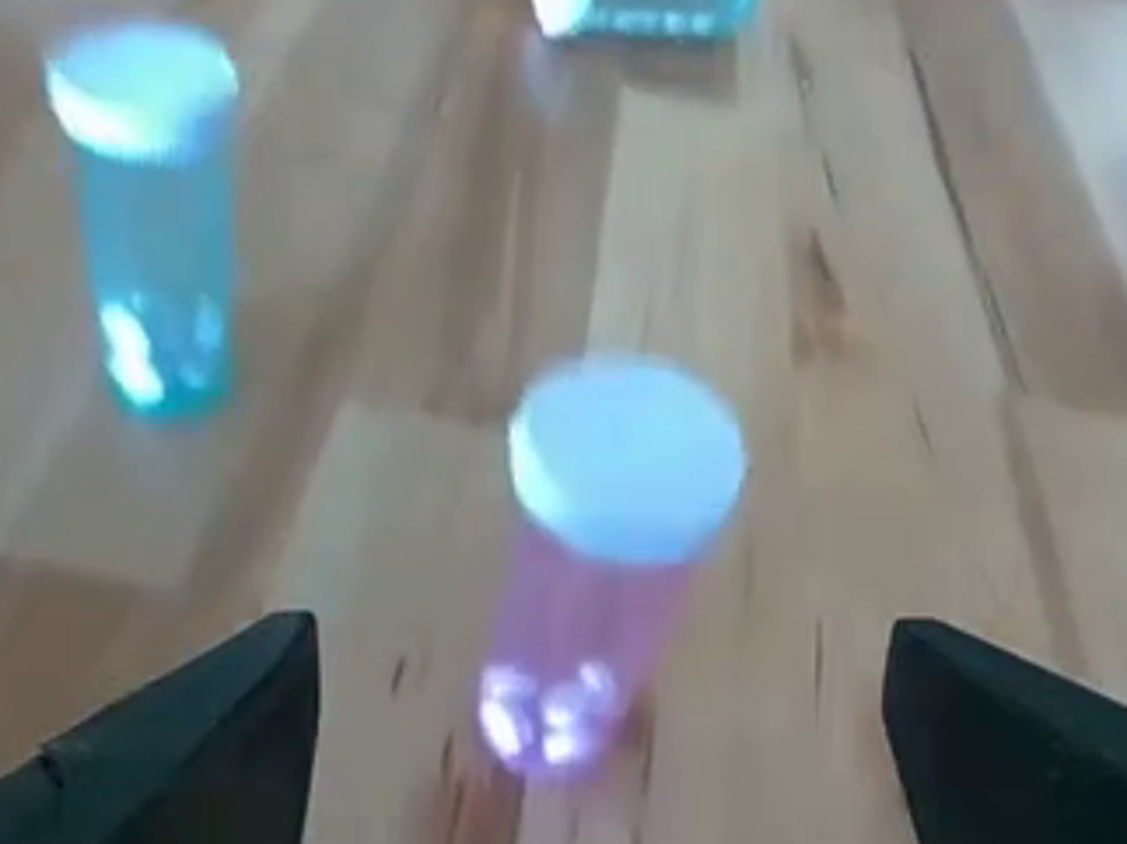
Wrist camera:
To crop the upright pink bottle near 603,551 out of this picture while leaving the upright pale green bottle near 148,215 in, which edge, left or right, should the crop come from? right
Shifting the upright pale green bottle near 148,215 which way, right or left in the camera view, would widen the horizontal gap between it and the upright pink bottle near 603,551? left
